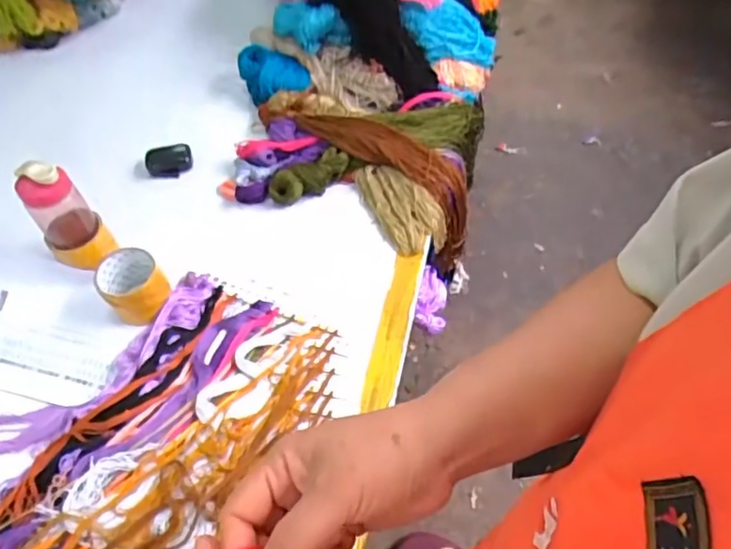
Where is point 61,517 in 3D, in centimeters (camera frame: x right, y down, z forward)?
(-32.6, 26.1, 63.2)

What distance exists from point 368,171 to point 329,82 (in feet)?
0.772

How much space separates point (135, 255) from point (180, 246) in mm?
88

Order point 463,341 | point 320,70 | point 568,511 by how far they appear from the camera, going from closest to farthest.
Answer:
1. point 568,511
2. point 320,70
3. point 463,341

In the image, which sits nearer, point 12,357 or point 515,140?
point 12,357

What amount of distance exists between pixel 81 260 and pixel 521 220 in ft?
4.247

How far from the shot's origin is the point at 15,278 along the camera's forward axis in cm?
88.3

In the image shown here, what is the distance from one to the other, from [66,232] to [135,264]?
10.1cm

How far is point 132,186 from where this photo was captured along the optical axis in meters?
1.018

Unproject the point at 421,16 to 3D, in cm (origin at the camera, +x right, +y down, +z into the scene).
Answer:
(10.1, -46.7, 106.6)

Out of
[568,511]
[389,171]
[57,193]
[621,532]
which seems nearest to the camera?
[621,532]

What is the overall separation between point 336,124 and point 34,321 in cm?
55.2

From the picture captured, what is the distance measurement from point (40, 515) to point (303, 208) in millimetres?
555

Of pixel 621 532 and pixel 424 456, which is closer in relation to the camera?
pixel 621 532

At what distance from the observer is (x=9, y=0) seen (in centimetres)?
121.7

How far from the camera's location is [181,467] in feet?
2.175

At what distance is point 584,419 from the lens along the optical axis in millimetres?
349

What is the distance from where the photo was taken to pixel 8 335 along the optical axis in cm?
85.0

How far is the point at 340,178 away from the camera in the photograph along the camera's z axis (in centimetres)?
97.6

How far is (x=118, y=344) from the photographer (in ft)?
2.709

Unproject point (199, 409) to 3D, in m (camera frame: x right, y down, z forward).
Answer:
(-0.200, 0.162, 0.709)

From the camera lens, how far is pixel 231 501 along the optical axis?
30.5 centimetres

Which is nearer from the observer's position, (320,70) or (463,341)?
(320,70)
